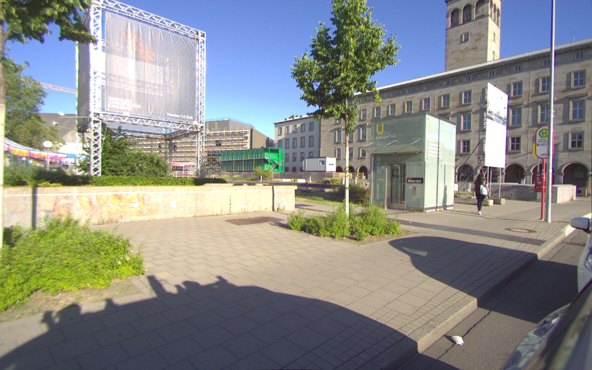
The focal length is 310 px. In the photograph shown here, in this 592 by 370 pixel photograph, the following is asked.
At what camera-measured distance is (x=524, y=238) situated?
748cm

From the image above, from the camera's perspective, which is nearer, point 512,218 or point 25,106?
point 512,218

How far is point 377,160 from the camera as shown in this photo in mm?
15068

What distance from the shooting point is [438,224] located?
9374 millimetres

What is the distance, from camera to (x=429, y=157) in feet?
43.8

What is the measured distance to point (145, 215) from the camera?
8.49m

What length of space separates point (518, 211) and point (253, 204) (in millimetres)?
12392

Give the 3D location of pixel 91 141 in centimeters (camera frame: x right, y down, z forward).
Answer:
(-960, -185, 1464)

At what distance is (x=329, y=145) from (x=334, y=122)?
5606 millimetres

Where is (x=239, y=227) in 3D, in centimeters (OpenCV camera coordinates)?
(-136, 113, 788)

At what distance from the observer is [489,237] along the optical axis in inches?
300

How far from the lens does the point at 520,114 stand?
52.1 metres

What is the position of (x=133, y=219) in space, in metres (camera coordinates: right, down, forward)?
(-4.31, 0.98, 8.31)

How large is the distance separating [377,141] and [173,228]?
10.8m

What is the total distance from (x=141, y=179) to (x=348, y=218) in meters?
9.73

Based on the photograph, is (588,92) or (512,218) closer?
(512,218)

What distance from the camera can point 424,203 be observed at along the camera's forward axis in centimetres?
1332

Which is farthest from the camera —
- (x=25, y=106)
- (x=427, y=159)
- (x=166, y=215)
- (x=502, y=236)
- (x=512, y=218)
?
(x=25, y=106)

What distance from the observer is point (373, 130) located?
15.2 m

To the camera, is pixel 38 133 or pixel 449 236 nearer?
pixel 449 236

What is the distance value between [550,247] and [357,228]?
4.36m

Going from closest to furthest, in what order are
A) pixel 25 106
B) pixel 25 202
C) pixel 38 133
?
pixel 25 202, pixel 25 106, pixel 38 133

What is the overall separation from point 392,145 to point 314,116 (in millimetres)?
6368
